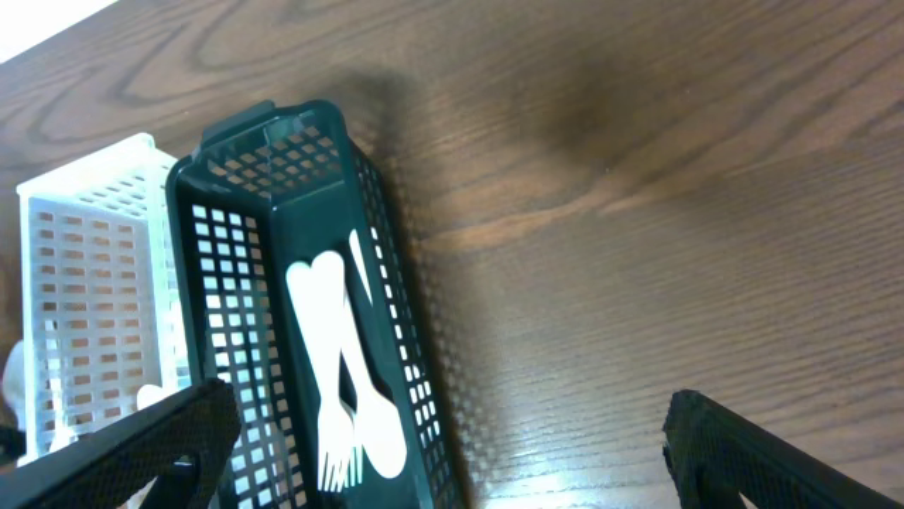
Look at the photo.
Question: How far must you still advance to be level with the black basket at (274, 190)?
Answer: Along the gripper's pointing direction, the black basket at (274, 190) lies ahead of the fingertips by 24.9 cm.

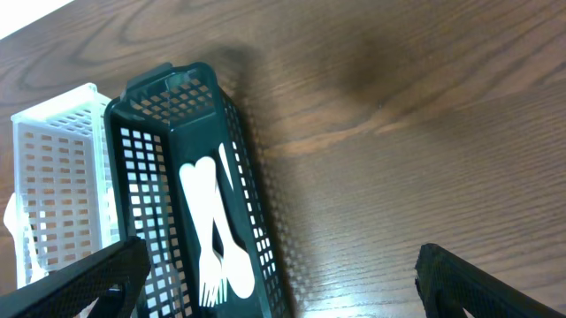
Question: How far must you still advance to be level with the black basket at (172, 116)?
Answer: Along the gripper's pointing direction, the black basket at (172, 116) lies ahead of the fingertips by 24.7 cm.

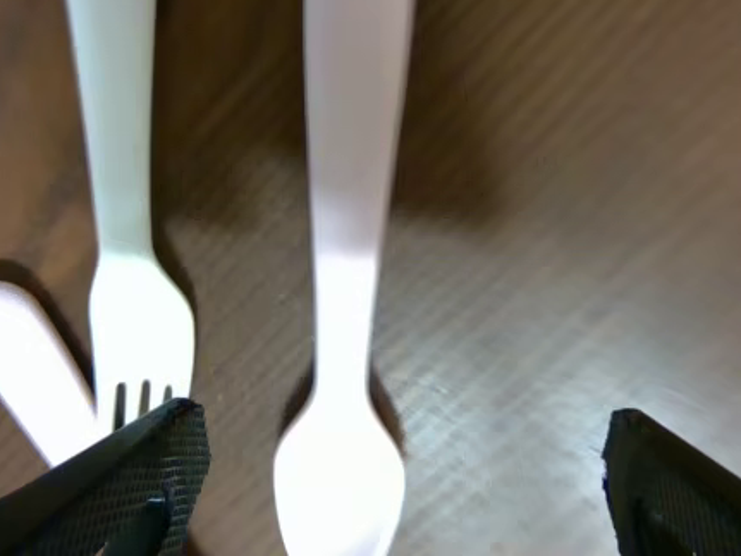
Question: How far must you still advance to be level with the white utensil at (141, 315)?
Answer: Along the gripper's pointing direction, the white utensil at (141, 315) lies ahead of the fingertips by 4.5 cm.

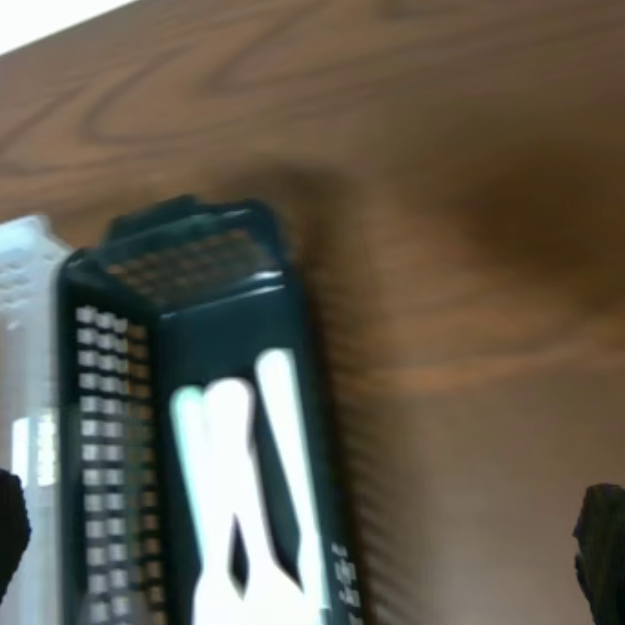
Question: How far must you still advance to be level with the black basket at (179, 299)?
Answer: Along the gripper's pointing direction, the black basket at (179, 299) lies ahead of the fingertips by 25.4 cm.

